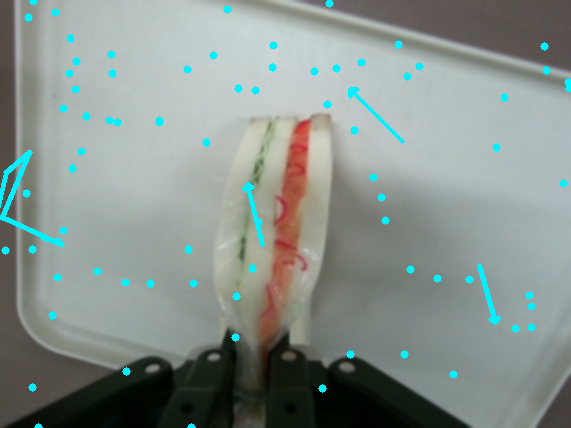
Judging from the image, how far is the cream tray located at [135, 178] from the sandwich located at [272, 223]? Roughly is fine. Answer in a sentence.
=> distance from the cream tray located at [135, 178] to the sandwich located at [272, 223] is roughly 12 cm
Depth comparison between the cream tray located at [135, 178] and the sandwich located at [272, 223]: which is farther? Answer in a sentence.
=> Looking at the cream tray located at [135, 178] and the sandwich located at [272, 223], the one further back is the cream tray.
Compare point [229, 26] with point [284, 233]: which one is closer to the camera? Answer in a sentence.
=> Between point [229, 26] and point [284, 233], the one more in the foreground is point [284, 233].
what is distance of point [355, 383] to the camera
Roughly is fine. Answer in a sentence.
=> The estimated depth of point [355, 383] from the camera is 10 cm.
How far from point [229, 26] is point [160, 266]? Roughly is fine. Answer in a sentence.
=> As the crow flies, point [160, 266] to point [229, 26] is 16 cm.
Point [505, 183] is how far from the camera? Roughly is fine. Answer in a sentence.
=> The scene depth at point [505, 183] is 20 cm.
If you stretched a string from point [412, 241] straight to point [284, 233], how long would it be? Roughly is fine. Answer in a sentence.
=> distance from point [412, 241] to point [284, 233] is roughly 11 cm
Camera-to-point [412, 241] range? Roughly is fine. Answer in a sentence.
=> Point [412, 241] lies at roughly 22 cm from the camera.
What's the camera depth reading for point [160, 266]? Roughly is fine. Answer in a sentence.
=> The photo places point [160, 266] at a depth of 24 cm.
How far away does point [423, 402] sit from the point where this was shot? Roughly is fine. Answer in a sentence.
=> The z-distance from the camera to point [423, 402] is 9 cm.
